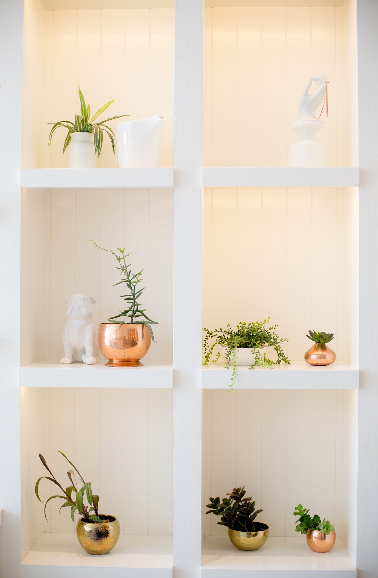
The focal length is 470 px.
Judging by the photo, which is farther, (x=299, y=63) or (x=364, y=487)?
(x=299, y=63)

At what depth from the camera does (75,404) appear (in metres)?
1.90

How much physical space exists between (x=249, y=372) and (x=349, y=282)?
52 cm

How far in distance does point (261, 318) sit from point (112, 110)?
104 centimetres

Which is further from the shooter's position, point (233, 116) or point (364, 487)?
point (233, 116)

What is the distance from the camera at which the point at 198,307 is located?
1.61m

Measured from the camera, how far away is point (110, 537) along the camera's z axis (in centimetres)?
163

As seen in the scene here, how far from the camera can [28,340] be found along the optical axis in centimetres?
172

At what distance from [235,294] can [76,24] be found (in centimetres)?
129

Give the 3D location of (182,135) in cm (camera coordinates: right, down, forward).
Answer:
(-2, -53, 162)

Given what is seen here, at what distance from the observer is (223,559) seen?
1.62m

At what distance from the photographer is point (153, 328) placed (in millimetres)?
1890

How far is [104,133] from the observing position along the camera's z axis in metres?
1.91

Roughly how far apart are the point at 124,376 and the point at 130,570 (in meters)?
0.65

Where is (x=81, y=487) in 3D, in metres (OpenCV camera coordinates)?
(-0.43, 0.79, 1.86)

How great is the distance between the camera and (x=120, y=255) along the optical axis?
1895mm

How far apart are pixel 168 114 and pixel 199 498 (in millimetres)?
1462

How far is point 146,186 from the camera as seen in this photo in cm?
163

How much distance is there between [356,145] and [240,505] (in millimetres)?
1369

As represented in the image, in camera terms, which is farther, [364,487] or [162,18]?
[162,18]

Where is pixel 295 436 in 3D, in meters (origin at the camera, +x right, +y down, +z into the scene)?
(0.42, 0.59, 1.86)
